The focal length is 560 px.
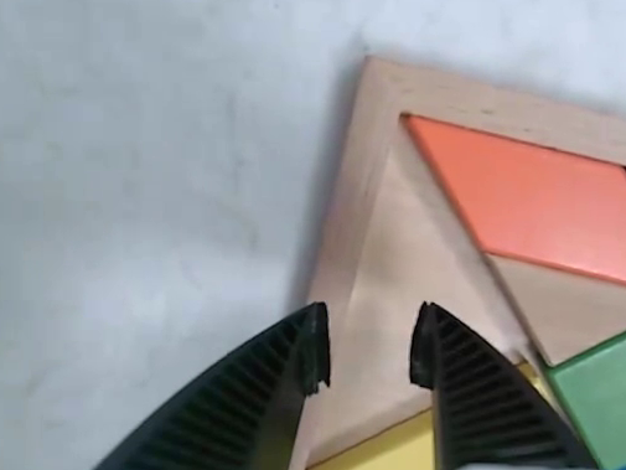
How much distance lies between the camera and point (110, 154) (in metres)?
0.134

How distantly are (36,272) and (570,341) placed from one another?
0.426 ft

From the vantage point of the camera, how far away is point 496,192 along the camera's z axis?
0.385ft

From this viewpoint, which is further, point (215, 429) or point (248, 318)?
point (248, 318)

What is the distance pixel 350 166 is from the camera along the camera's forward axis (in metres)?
0.122

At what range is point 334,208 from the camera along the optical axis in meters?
0.126

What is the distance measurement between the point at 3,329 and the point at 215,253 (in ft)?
0.197

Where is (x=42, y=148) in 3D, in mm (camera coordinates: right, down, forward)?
(-62, -20, 135)

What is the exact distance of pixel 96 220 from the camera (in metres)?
0.139

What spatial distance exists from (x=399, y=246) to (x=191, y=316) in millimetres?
56

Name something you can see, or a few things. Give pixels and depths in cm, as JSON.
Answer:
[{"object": "tray", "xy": [350, 191], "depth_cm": 12.3}]

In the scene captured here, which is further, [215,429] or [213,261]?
[213,261]

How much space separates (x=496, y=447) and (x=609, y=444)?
69 mm

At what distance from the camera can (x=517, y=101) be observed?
0.372 feet

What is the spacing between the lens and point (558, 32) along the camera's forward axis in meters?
0.116

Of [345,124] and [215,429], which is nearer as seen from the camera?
[215,429]

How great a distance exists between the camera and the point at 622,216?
11.6 cm

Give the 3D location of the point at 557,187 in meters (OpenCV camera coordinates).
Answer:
(0.052, -0.010, 0.116)
